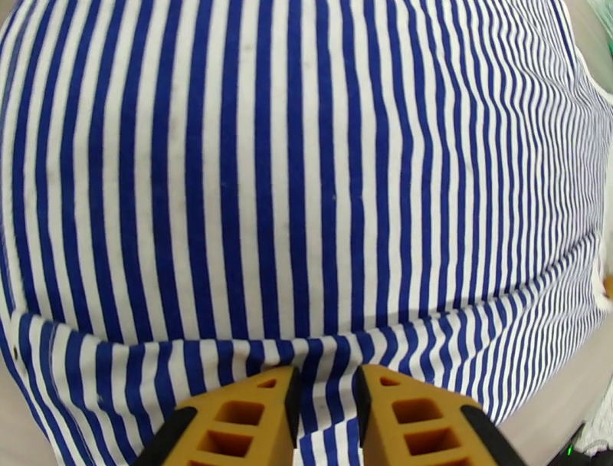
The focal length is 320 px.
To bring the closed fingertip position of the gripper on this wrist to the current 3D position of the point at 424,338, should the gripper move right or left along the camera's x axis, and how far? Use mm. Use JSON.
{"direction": "right", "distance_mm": 38}

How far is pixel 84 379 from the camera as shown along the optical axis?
2.57 inches

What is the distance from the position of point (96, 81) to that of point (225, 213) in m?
0.054

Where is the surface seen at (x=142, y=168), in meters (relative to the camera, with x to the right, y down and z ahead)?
(-0.045, -0.015, 0.073)

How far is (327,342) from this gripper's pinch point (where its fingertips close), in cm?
1.4

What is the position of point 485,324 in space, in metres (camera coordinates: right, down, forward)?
(0.076, 0.043, 0.124)

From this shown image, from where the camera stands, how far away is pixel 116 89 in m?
0.067

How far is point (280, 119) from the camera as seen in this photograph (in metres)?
0.086

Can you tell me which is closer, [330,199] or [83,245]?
[83,245]

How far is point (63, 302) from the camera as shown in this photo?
0.064 meters

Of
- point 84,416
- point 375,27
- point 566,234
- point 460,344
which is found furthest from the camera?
point 566,234

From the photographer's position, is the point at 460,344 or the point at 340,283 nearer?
the point at 340,283

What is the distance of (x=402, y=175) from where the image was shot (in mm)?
104

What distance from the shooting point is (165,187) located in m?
0.076

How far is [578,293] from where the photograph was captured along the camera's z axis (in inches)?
7.37

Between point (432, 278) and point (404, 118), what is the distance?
5.8 centimetres

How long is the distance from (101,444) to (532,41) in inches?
11.72

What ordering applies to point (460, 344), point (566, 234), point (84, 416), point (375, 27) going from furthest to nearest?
point (566, 234) → point (460, 344) → point (375, 27) → point (84, 416)

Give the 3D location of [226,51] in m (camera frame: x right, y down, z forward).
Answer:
(-0.025, -0.050, 0.078)

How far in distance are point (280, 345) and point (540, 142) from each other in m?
0.171

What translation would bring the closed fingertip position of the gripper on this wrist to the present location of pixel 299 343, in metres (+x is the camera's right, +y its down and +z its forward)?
(-0.007, -0.014, 0.001)

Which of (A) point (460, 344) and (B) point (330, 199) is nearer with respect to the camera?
(B) point (330, 199)

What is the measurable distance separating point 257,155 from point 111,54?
54mm

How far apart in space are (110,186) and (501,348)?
0.180m

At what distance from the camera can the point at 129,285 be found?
0.073 m

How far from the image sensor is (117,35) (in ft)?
0.211

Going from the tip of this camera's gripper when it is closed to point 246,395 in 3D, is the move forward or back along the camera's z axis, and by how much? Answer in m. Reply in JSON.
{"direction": "back", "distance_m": 0.021}
